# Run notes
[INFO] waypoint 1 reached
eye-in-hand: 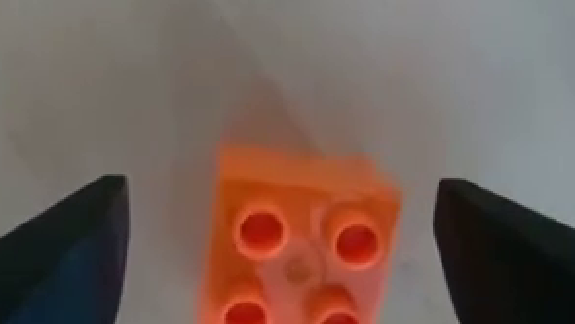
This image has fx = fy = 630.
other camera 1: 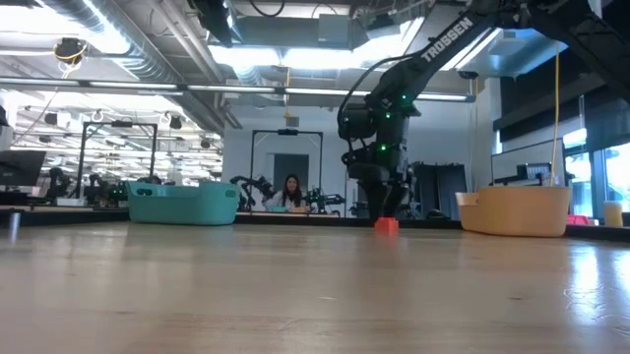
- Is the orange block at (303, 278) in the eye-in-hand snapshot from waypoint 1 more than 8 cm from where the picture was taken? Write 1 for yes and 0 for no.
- 1
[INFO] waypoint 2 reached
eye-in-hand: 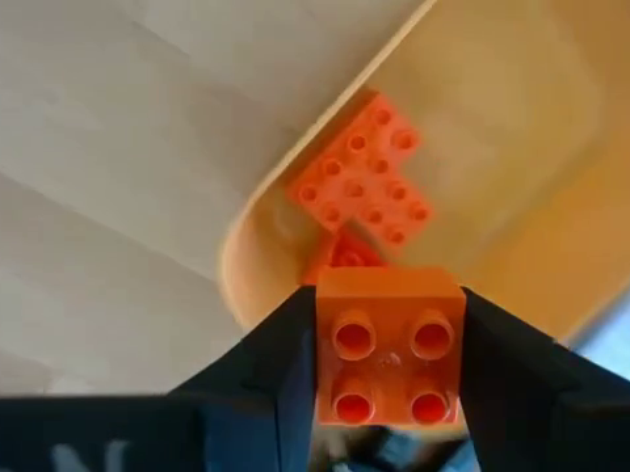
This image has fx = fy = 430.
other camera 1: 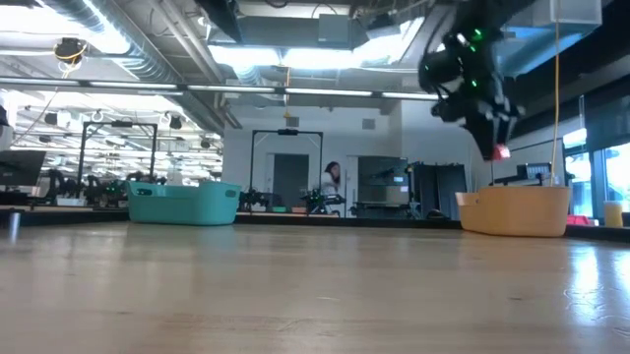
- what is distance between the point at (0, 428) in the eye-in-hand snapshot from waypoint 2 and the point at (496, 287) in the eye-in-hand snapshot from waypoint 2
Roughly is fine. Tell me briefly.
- Approximately 25 cm.
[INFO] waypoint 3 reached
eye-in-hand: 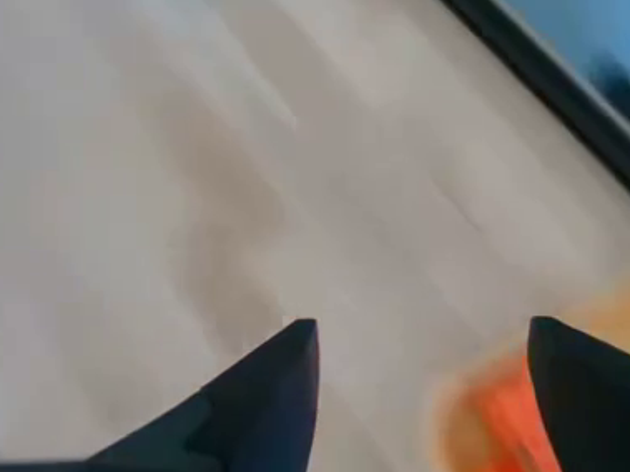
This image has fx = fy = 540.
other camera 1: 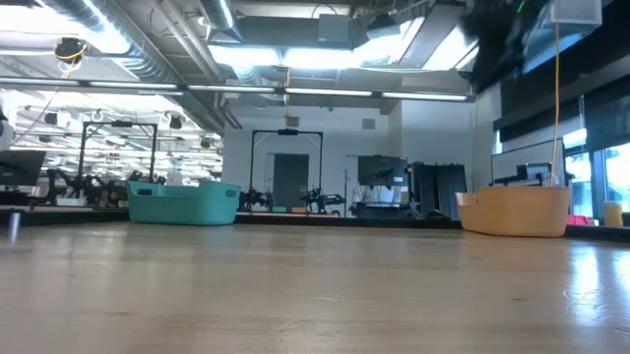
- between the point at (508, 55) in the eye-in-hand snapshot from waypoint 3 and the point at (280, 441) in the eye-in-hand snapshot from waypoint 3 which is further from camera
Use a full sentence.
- It would be the point at (508, 55) in the eye-in-hand snapshot from waypoint 3.
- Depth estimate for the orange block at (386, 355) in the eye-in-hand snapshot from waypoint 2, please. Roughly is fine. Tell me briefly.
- About 9 cm from the camera.
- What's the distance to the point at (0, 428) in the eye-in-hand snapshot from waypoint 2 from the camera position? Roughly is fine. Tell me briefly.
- Its depth is about 4 cm.
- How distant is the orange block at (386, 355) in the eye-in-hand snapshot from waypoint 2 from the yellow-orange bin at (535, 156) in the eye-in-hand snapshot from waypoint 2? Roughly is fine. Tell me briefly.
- Roughly 20 cm in a straight line.
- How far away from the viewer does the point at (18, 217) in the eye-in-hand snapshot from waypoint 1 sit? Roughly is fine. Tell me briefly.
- Estimated at 13 cm.
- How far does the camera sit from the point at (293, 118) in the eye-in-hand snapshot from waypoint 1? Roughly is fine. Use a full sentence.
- The camera is 13 cm from the point at (293, 118) in the eye-in-hand snapshot from waypoint 1.
